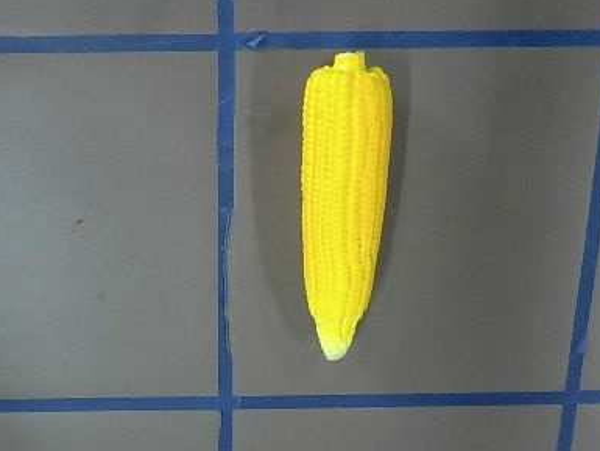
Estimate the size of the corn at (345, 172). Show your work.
Physical size ≈ 18.4 cm
Endpoints: (341, 358), (349, 54)
Size in pixels = √((349 - 341)² + (358 - 54)²) = 304 px
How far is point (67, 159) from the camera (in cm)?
44.6
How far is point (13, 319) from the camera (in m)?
0.473
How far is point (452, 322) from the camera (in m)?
0.479
